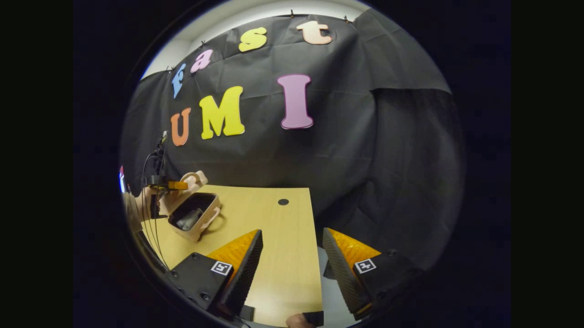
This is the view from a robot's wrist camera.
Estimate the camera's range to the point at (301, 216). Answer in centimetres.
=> 66.8 cm
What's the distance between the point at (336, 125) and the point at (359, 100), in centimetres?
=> 22.6 cm
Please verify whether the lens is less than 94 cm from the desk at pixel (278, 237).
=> yes
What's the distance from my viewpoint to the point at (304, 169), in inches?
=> 33.5 in
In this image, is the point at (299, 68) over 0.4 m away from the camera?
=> yes
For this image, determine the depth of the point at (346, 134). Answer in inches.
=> 29.8 in
